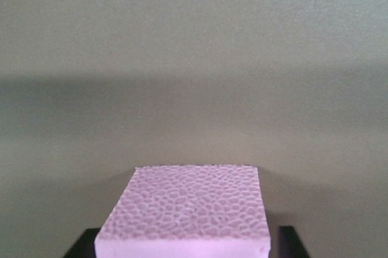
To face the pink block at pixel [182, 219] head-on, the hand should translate 0.0 inches left and 1.1 inches up.
